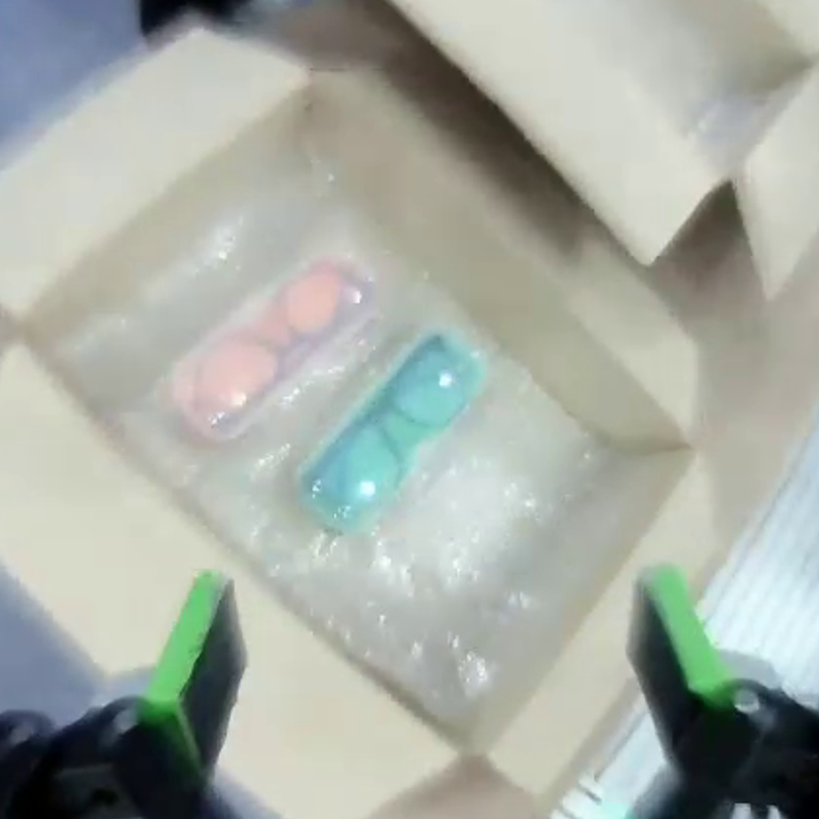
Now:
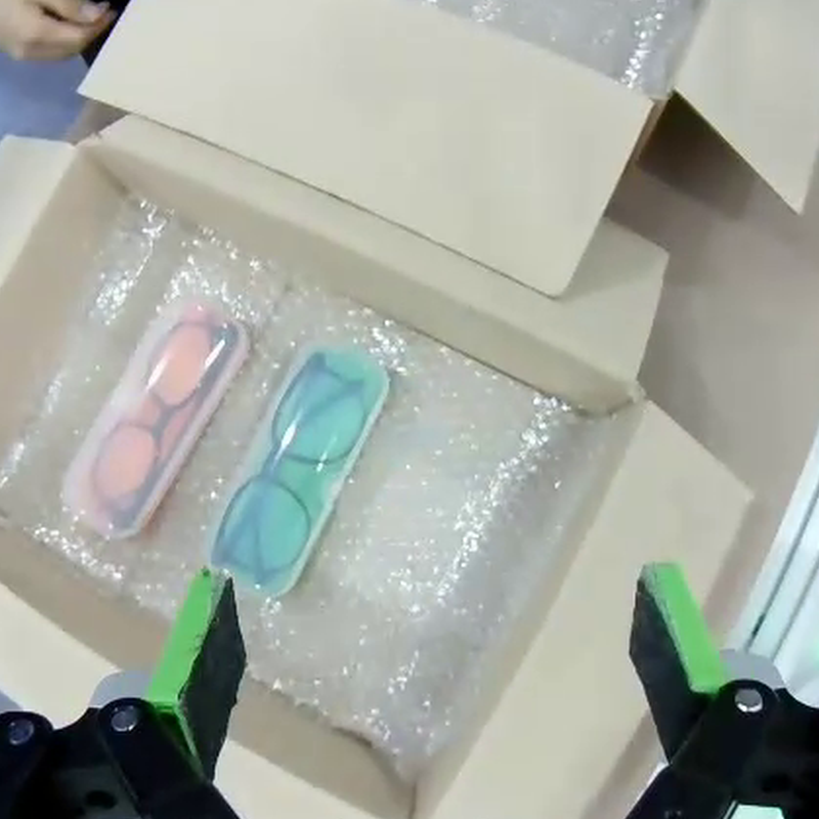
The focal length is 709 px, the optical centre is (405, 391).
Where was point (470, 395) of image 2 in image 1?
[527, 410]
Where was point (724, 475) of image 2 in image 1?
[713, 518]
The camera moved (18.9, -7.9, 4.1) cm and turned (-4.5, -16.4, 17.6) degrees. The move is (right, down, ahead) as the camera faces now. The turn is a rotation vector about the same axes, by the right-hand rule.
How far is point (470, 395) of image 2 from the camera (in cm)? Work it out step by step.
Match in image 1: (527, 410)
Lens distortion: small
Without the rotation = (527, 410) rotated by (4.5, 16.4, -17.6) degrees = (742, 279)
Shift in x = 742 − 470 = 272 px
Pixels from centre = 742 − 405 = 337 px
Depth = (focal length × move right − pixels from centre × move ahead) / shift = (709 × 18.9 − 337 × 4.1) / 272 = (13400.1 − 1381.7) / 272 = 12018.4 / 272 = 44.2 cm
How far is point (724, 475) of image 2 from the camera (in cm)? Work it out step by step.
Match in image 1: (713, 518)
Lens distortion: too large to triangulate
Depth ≈ 35.8 cm
